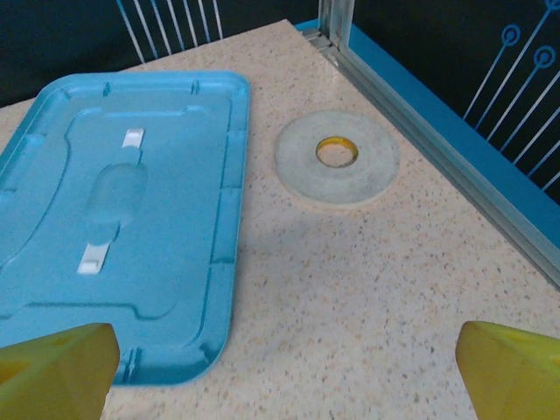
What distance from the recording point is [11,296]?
27.1 cm

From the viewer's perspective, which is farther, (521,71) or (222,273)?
(521,71)

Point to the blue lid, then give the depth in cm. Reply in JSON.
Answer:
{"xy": [122, 219], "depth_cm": 30.7}

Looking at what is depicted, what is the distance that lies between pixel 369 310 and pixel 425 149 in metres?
0.200

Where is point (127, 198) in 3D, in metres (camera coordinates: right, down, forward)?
(-0.144, -0.014, 0.320)

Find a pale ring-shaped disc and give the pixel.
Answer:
(337, 156)

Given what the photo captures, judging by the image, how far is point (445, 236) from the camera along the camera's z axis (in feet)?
0.965

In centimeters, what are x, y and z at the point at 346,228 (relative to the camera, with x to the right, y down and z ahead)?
(5.8, 1.3, 30.1)

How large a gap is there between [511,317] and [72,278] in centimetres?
34.6

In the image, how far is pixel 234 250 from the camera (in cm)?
28.6

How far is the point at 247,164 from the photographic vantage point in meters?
0.344

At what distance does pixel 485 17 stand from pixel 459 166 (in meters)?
0.137

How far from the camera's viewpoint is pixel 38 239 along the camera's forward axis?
299mm

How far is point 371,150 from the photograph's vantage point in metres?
0.339

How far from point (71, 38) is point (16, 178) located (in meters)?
0.175

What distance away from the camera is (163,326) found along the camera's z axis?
0.837 feet

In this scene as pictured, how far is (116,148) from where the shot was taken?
354 mm

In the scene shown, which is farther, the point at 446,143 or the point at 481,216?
the point at 446,143

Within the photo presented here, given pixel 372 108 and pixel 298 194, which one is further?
pixel 372 108
